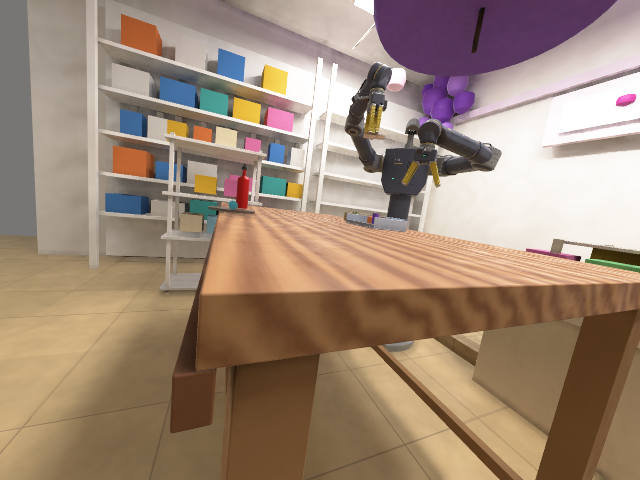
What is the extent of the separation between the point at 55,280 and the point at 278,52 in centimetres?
353.9

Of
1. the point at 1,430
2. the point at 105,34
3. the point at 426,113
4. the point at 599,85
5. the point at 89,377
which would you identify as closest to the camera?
the point at 1,430

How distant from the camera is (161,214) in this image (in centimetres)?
259.5

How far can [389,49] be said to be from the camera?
1740 millimetres

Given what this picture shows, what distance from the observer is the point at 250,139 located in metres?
2.818

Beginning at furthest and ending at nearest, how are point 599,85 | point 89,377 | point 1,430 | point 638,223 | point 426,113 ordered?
point 426,113, point 599,85, point 638,223, point 89,377, point 1,430

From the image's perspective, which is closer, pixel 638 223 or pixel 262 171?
pixel 638 223

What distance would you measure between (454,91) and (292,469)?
4.517 m

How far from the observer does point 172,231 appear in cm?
222.2

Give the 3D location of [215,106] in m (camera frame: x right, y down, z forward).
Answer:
(-1.165, -1.488, 2.608)

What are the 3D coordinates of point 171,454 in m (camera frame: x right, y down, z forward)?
(-0.515, 0.744, 0.811)

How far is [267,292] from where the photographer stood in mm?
149

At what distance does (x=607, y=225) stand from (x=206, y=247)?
427.7cm

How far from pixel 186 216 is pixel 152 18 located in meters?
2.253

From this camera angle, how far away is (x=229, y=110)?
291.7cm

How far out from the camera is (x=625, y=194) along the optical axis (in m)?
2.085

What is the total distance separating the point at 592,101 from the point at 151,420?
13.028ft

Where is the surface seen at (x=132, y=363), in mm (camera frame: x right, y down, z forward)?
(-961, 633, 1199)

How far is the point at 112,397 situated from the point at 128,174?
7.394ft

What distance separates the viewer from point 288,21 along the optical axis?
300.6 centimetres

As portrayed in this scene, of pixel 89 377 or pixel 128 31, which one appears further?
pixel 128 31

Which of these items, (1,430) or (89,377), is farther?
(89,377)

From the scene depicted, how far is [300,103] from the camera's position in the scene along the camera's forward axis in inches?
115.20
